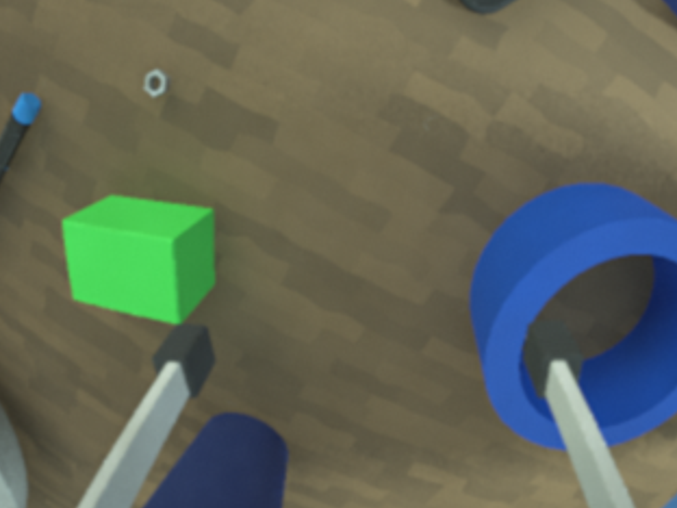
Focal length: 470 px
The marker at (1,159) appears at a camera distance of 19.5 cm.
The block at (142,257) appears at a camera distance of 16.7 cm.
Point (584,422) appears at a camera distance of 7.9 cm.
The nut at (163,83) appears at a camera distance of 17.5 cm.
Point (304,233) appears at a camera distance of 19.5 cm.
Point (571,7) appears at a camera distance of 14.5 cm.
